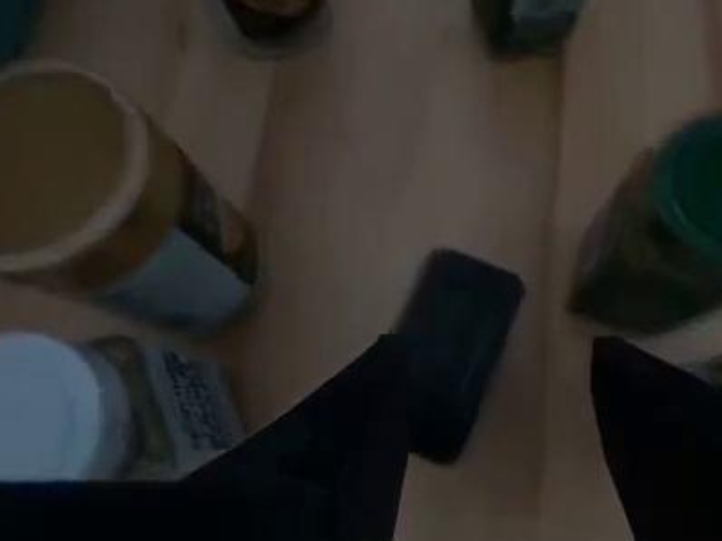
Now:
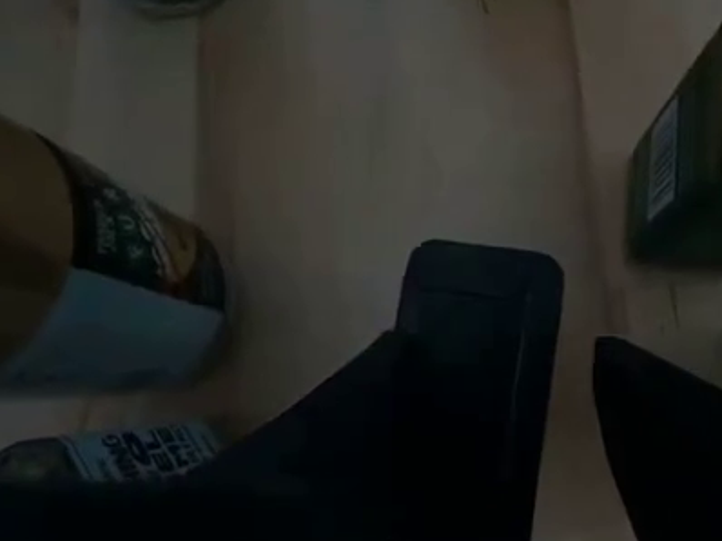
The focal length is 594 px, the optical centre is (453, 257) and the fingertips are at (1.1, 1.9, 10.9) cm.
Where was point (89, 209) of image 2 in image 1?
[192, 191]
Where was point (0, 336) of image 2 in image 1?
[128, 262]
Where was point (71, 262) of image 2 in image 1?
[175, 224]
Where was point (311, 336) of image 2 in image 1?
[312, 319]
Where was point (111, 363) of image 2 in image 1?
[174, 301]
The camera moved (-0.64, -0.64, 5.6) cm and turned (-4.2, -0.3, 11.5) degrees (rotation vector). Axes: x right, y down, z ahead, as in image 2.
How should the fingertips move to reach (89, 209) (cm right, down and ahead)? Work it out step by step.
Match in image 1: (192, 191)
Lens distortion: small
With the camera's turn undone = (192, 191) rotated by (4.2, 0.3, -11.5) degrees = (181, 201)
Parallax in x = 181 - 89 = 92 px
Pixels from centre = 181 - 453 = -272 px
Depth = (focal length × move right - pixels from centre × move ahead) / parallax = (594 × (-0.64) - (-272) × 5.6) / 92 = (-380.16 - (-1523.2)) / 92 = 1143.04 / 92 = 12.4 cm
Right of the camera = (x - centre x) × depth / focal length = (89 - 453) × 12.4 / 594 = -7.6 cm
Down from the camera = (y - centre y) × depth / focal length = (209 - 257) × 12.4 / 594 = -1.0 cm
Offset = (right, down, depth) - fingertips = (-7.6, -1.0, 12.4) - (1.1, 1.9, 10.9) = (-8.7, -2.9, 1.5) cm
Between the fingers? no
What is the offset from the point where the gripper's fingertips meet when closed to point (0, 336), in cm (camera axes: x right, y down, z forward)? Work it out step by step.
Match in image 1: (128, 262)
Lens distortion: small
With the camera's turn undone = (128, 262) rotated by (4.2, 0.3, -11.5) degrees = (136, 283)
Parallax in x = 136 - 0 = 136 px
Pixels from centre = 136 - 453 = -317 px
Depth = (focal length × move right - pixels from centre × move ahead) / parallax = (594 × (-0.64) - (-317) × 5.6) / 136 = (-380.16 - (-1775.2)) / 136 = 1395.04 / 136 = 10.3 cm
Right of the camera = (x - centre x) × depth / focal length = (0 - 453) × 10.3 / 594 = -7.9 cm
Down from the camera = (y - centre y) × depth / focal length = (336 - 257) × 10.3 / 594 = 1.4 cm
Offset = (right, down, depth) - fingertips = (-7.9, 1.4, 10.3) - (1.1, 1.9, 10.9) = (-9.0, -0.5, -0.6) cm
Between the fingers? no
